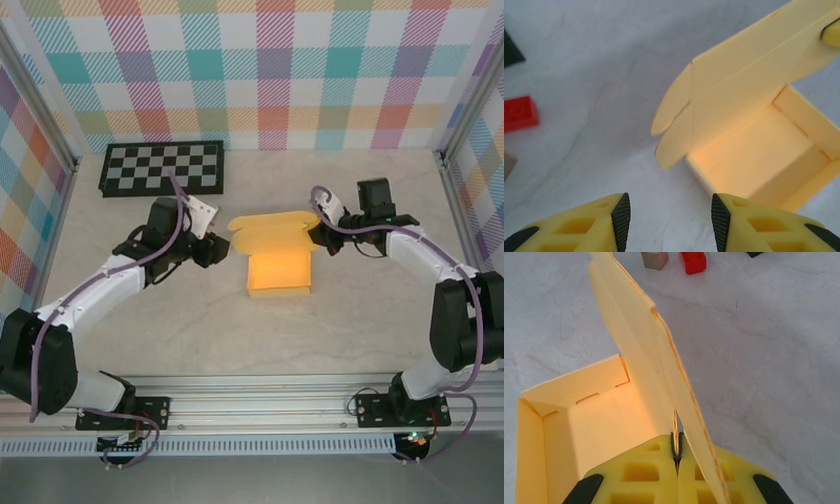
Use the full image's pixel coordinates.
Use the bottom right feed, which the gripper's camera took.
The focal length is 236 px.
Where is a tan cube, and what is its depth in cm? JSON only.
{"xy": [654, 254], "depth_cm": 35.0}
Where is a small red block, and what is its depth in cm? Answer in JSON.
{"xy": [691, 253], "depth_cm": 34.8}
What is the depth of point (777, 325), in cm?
29.4
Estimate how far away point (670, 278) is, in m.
0.360
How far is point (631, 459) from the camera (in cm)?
7.1
